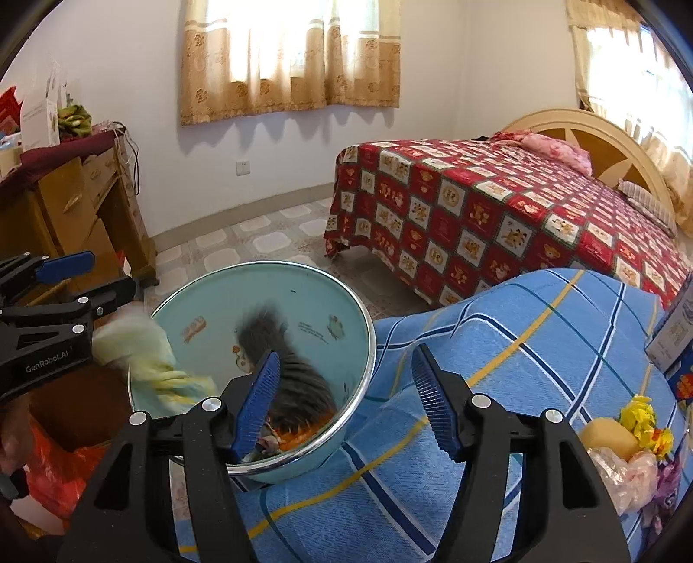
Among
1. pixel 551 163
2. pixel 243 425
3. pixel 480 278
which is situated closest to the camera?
pixel 243 425

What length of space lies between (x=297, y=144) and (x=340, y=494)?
1.790m

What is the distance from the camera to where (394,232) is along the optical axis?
878mm

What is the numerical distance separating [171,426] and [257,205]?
5.733 feet

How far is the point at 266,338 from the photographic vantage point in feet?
1.085

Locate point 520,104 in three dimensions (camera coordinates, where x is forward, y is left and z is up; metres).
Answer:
(1.589, -1.597, 1.622)

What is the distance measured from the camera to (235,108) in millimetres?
1143

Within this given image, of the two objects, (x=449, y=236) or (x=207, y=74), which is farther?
(x=207, y=74)

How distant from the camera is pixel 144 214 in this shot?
1.200 m

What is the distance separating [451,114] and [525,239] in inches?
93.60

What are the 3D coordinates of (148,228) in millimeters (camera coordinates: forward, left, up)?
(1260, 1158, 335)

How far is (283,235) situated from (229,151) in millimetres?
616

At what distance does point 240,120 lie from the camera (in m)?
1.247

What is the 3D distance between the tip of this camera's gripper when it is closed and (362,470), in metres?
0.080

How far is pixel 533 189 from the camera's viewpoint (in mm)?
587

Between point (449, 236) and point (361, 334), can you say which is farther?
point (449, 236)

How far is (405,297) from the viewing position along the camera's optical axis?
1094mm

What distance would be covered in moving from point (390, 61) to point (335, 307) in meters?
2.037

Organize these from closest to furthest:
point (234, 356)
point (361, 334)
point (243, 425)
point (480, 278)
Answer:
point (243, 425) → point (361, 334) → point (234, 356) → point (480, 278)

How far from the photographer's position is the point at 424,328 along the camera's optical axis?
317mm

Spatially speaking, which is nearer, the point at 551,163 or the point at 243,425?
the point at 243,425

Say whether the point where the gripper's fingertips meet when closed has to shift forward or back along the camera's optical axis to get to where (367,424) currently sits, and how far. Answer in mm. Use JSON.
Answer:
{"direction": "forward", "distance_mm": 63}

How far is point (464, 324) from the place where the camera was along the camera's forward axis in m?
0.221

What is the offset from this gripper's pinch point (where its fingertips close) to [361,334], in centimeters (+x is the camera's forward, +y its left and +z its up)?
(9.5, -1.5, -0.6)

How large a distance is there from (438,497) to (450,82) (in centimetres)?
287.6

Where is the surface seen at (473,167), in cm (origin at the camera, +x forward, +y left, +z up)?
(68.2, -39.2, 35.2)

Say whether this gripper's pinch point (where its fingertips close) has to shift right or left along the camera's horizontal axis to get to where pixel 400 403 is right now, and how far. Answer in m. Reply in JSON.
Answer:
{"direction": "right", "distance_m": 0.041}
